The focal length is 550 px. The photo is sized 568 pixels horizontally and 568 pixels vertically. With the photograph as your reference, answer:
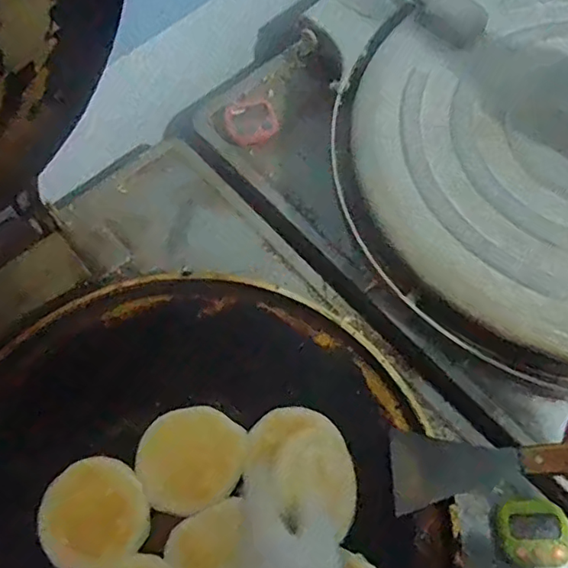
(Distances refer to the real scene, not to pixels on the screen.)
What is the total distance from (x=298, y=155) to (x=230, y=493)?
446 mm

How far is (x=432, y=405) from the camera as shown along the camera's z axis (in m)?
0.637

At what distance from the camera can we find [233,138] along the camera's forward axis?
78.7 centimetres

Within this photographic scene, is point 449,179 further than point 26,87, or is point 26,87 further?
point 449,179

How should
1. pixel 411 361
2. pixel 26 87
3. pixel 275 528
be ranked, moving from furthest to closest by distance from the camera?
pixel 411 361 → pixel 26 87 → pixel 275 528

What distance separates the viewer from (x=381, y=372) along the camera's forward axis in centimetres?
61.1

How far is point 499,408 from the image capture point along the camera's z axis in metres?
0.629

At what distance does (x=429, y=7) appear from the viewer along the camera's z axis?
71.9 centimetres

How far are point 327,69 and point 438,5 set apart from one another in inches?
6.36

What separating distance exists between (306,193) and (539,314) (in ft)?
1.091

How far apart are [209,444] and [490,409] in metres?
0.319

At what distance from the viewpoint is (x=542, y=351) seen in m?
0.563

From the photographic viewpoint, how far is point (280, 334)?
0.650 meters

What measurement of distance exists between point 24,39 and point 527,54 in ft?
1.939

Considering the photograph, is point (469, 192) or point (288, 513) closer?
point (288, 513)

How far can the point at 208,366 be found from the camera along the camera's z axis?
647 mm

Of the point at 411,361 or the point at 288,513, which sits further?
the point at 411,361

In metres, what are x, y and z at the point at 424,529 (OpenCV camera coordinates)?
(0.139, 0.242, 0.544)

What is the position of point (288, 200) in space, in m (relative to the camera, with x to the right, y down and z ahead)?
(0.006, -0.114, 0.751)

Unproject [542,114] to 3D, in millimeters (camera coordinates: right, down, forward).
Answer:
(313, -205, 668)

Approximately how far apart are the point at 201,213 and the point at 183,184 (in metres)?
0.055

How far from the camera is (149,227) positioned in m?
0.749

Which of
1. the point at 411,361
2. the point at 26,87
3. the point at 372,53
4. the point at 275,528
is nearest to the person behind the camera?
the point at 275,528
